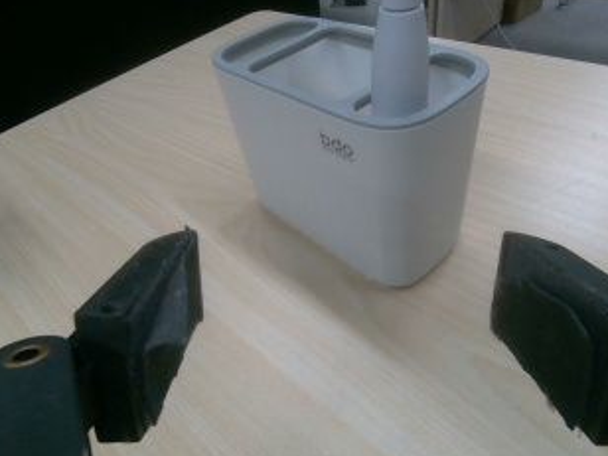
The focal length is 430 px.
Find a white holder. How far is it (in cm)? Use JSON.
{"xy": [358, 174], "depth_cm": 19.8}
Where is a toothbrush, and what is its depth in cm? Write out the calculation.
Pixel: (401, 48)
Opposite edges: (374, 53), (427, 53)
Size in pixels = 427 − 374 = 53 px
Physical size ≈ 2.0 cm
Depth = focal length × physical size / size in pixels = 430 × 2.0 / 53 = 16.2 cm
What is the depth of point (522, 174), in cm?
30.8
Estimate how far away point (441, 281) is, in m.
0.251
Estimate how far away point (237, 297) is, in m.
0.264
